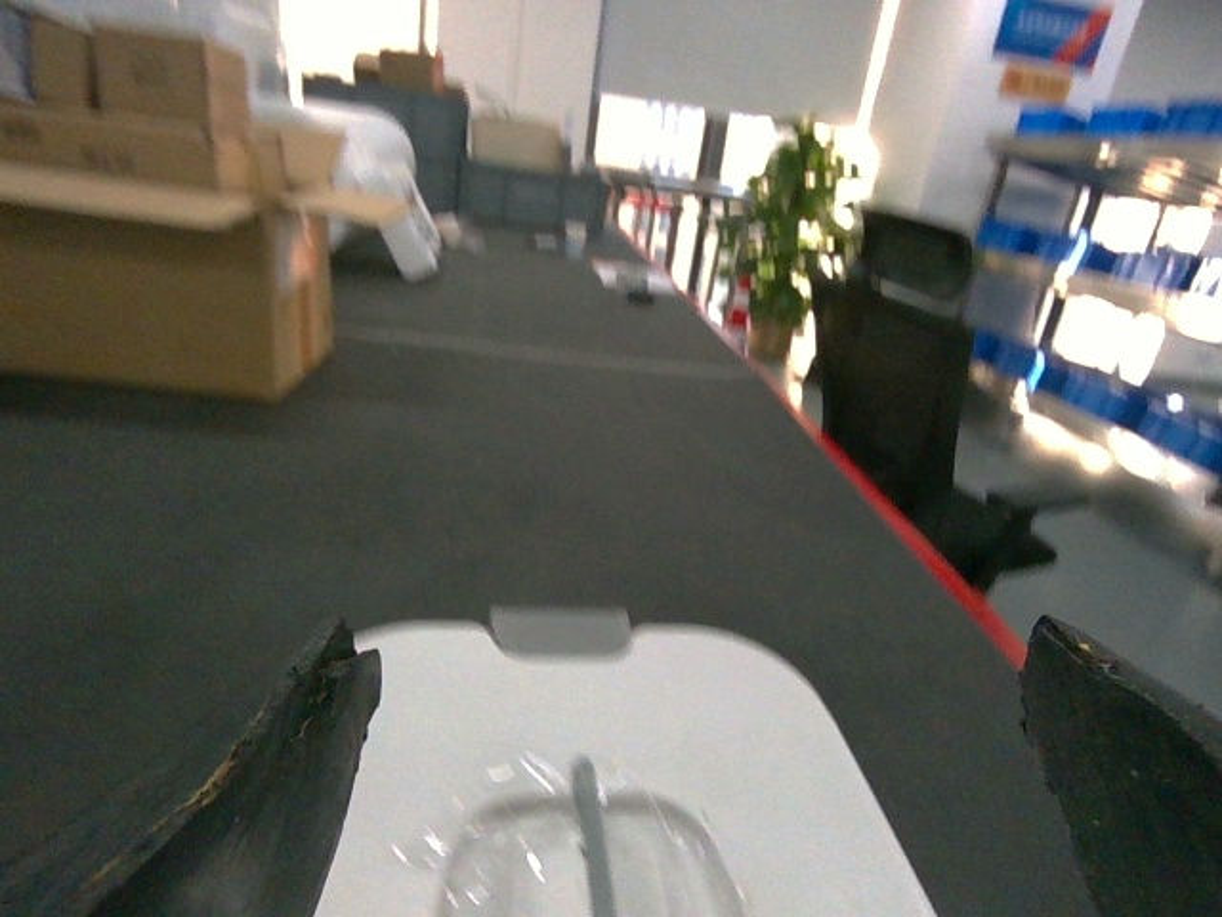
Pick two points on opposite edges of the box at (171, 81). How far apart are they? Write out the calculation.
Physical span ≈ 8.8 cm
Endpoints: (167, 117), (178, 37)
Apparent span = √((178 − 167)² + (117 − 37)²) = 81 px
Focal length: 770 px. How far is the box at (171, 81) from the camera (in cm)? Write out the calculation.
Depth = focal length × physical span ÷ apparent span = 770 × 8.8 ÷ 81 = 83.7 cm
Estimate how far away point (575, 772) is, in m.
0.26
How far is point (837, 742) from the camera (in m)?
0.33
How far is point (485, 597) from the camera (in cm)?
67.3
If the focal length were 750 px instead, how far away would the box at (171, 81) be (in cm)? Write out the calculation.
Depth = focal length × physical span ÷ apparent span = 750 × 8.8 ÷ 81 = 81.5 cm
